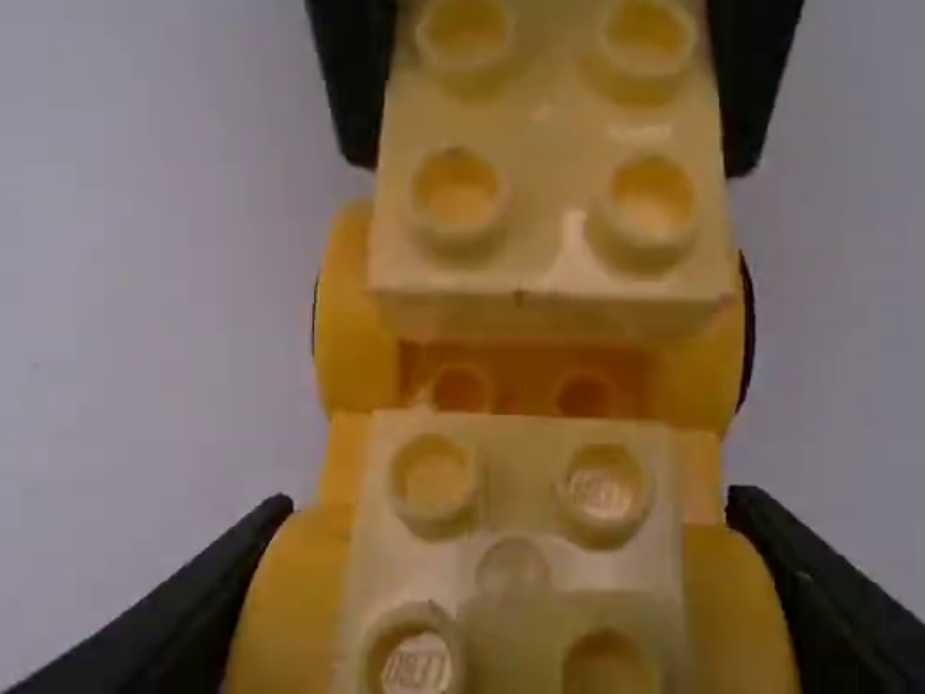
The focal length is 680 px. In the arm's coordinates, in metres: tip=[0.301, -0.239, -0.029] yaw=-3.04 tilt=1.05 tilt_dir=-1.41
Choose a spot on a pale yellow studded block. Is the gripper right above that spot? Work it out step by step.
Pale yellow studded block: pixel (522, 468)
Going straight down, the gripper lands at: (514, 529)
Gap right in the image ≈ 0.005 m
Gap up in the image ≈ -0.003 m
Image right, in the arm's axes = (cos(yaw), sin(yaw)) = (cos(-3.04), sin(-3.04)) = (-0.995, -0.101)
Image up, in the arm's axes = (-sin(yaw), cos(yaw)) = (0.101, -0.995)
Move = gap right × image right + gap up × image up = 0.005 × (-0.995, -0.101) + (-0.003) × (0.101, -0.995) = (-0.005, 0.002) m
Target = tip + move = (0.301, -0.239) + (-0.005, 0.002) = (0.296, -0.237) m
Distance to move = √((-0.005)² + 0.002²) = 0.005 m
Lined up (within 0.02 m)? 0.005 < 0.02, so yes
